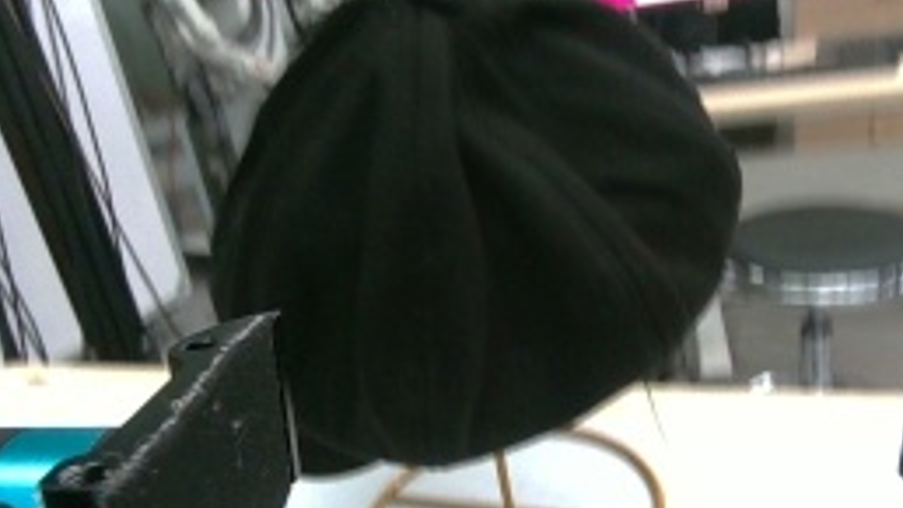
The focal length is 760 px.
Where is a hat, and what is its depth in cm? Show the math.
Location: (474, 229)
Edges: (350, 2), (575, 414)
Size in pixels = sqrt((575 - 350)^2 + (414 - 2)^2) = 469 px
Actual size: about 16.0 cm
Distance from the camera = focal length * actual size / size in pixels = 760 * 16.0 / 469 = 25.9 cm
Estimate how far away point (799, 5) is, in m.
2.169
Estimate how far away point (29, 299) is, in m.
1.845
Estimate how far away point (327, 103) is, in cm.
25.4
